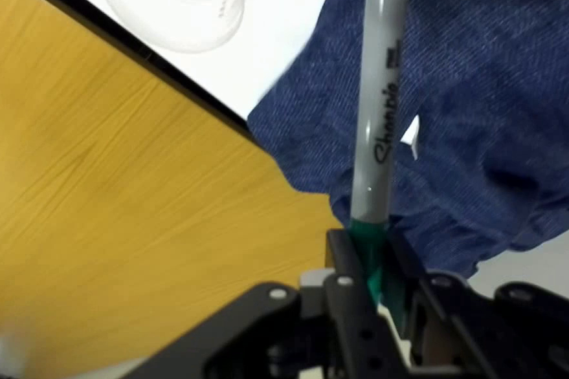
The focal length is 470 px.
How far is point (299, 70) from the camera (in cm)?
37.0
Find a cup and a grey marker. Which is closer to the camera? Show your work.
Cup: pixel (176, 13), depth ≈ 32.3 cm
Grey marker: pixel (377, 105), depth ≈ 14.6 cm
Comparison: 14.6 < 32.3
Answer: grey marker
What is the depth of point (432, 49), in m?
0.32
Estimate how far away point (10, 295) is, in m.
1.20
